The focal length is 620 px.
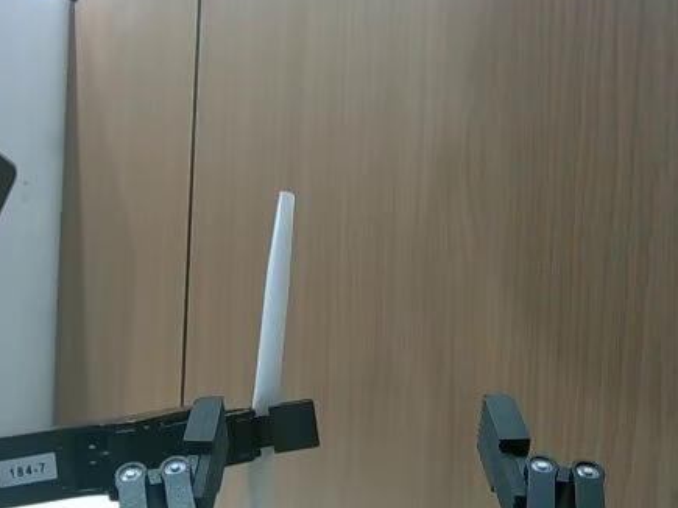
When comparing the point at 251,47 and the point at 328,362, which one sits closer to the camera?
the point at 328,362

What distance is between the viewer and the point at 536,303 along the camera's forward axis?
1.143 ft

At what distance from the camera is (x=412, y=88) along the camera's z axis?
1.380ft

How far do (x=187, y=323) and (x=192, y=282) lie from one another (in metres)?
0.04

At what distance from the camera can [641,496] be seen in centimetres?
30.2

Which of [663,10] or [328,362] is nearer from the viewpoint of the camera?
[663,10]

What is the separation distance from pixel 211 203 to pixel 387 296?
0.24 meters

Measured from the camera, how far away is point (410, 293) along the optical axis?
1.357 feet

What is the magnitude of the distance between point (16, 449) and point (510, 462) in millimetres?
168

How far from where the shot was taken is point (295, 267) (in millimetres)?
497

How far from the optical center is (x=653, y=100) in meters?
0.31

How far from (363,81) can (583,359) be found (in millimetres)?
246

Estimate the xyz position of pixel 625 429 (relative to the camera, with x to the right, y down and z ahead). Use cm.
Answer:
(14.5, 8.9, 31.0)

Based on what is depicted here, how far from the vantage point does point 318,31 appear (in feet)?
1.60

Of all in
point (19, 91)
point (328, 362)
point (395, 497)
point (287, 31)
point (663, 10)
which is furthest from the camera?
point (19, 91)

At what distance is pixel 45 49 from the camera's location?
849 mm

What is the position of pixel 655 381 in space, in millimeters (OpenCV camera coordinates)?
(155, 62, 302)

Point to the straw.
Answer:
(270, 317)
